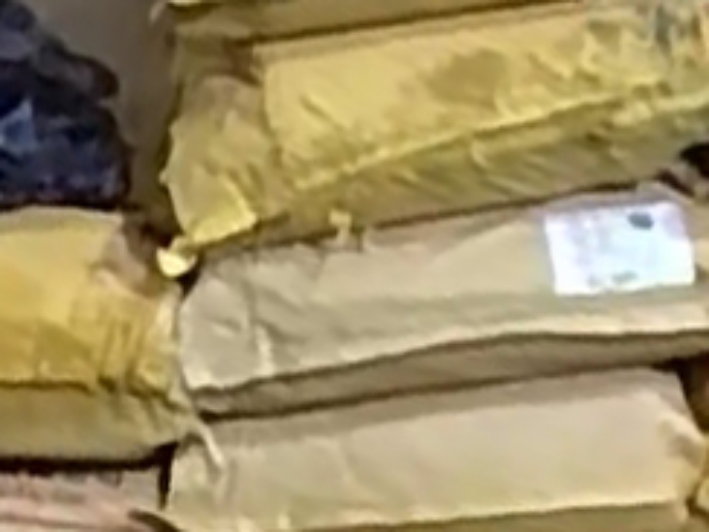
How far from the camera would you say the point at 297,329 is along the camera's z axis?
1.381 meters

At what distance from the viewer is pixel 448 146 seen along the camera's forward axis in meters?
1.346

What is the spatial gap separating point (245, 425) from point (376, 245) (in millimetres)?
155

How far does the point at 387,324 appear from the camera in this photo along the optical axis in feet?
4.548

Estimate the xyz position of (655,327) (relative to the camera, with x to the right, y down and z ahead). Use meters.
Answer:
(0.218, 0.044, 1.432)

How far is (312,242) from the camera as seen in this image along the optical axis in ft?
4.517

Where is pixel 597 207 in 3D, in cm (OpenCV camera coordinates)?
(17.0, -4.1, 138.9)

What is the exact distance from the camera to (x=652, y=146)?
1373 millimetres

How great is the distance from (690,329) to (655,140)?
150 mm

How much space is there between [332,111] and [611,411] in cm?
31.0

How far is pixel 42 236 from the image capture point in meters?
1.371

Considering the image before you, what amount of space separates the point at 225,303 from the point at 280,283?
1.59 inches

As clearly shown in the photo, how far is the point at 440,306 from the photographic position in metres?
1.401

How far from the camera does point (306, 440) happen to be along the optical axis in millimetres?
1399

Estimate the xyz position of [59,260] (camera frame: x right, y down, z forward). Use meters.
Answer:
(-0.201, -0.004, 1.361)

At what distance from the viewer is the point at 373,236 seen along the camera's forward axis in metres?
1.382

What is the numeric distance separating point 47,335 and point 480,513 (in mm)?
325

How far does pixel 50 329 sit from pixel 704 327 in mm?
465
